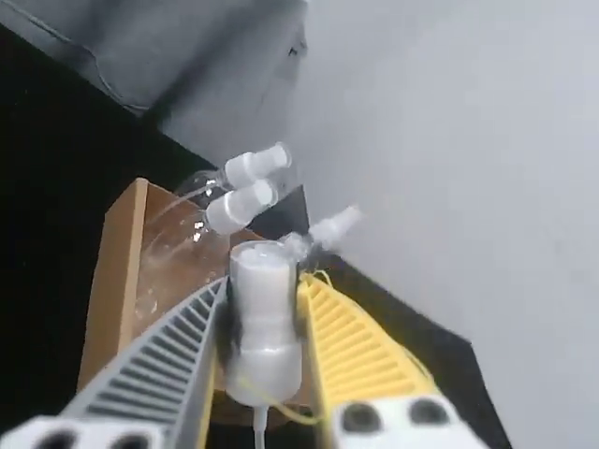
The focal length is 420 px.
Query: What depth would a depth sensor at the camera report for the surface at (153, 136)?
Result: About 0.465 m.
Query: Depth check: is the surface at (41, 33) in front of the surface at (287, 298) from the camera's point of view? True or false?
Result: False.
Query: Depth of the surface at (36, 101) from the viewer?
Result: About 0.368 m.
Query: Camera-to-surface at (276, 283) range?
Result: About 0.117 m.
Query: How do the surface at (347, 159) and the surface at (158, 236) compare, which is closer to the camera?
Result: The surface at (158, 236).
